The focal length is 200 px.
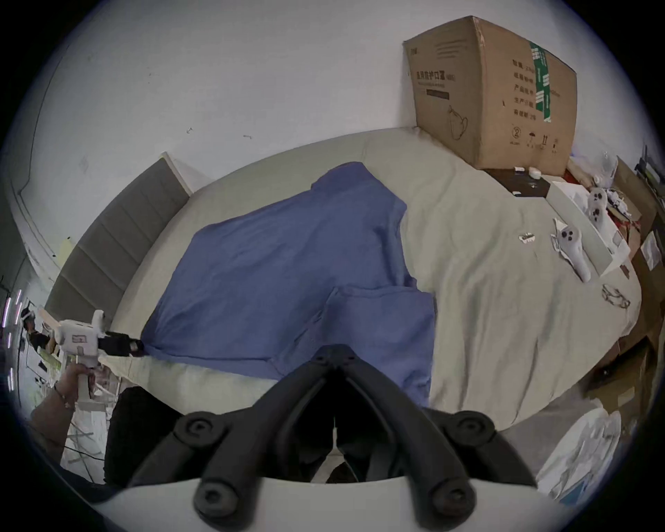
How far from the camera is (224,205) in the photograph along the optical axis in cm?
68.2

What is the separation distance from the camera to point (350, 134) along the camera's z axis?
34.69 inches

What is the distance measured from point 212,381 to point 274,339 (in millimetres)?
138

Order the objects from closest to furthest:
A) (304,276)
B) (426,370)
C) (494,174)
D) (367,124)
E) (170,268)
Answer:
(426,370), (304,276), (494,174), (170,268), (367,124)

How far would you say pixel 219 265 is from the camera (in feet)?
1.43

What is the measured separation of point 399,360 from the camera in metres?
0.21

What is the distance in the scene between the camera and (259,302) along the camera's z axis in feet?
1.08

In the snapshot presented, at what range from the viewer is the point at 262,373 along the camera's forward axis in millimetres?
245

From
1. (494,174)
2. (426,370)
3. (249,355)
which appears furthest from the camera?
(494,174)

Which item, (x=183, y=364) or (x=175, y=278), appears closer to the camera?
(x=183, y=364)

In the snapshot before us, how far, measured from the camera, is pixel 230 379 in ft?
0.82

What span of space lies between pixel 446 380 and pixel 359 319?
14.0cm

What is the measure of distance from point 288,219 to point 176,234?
0.62 meters

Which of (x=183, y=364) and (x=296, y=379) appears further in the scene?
(x=183, y=364)

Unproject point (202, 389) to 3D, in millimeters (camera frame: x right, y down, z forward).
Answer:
(-220, 208, 243)

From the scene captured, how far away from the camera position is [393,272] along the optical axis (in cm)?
29.9

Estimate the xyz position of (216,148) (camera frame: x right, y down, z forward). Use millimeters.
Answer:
(-698, -711, 909)

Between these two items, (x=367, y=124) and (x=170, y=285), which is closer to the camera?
(x=170, y=285)

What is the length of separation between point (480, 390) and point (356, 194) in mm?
461

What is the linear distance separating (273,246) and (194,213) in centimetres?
66.6

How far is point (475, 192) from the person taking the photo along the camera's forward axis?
38.0 centimetres

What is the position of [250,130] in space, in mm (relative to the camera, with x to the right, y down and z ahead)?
(-453, -753, 859)

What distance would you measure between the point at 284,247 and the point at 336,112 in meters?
0.86
